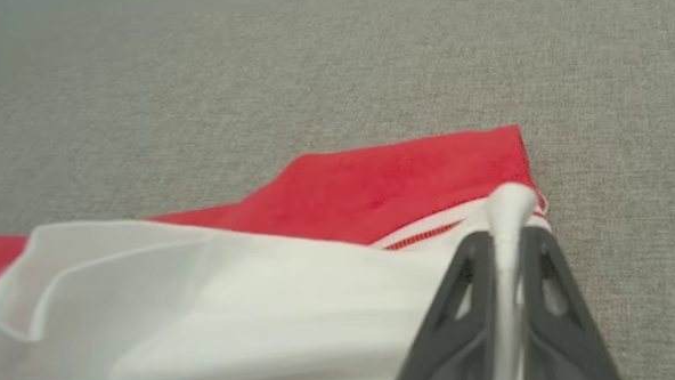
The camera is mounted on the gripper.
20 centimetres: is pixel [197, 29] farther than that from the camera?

Yep

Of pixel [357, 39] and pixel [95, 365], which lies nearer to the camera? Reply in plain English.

Pixel [95, 365] is nearer.

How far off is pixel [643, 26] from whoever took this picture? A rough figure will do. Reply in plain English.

22 centimetres, roughly.

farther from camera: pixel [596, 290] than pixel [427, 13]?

Nope

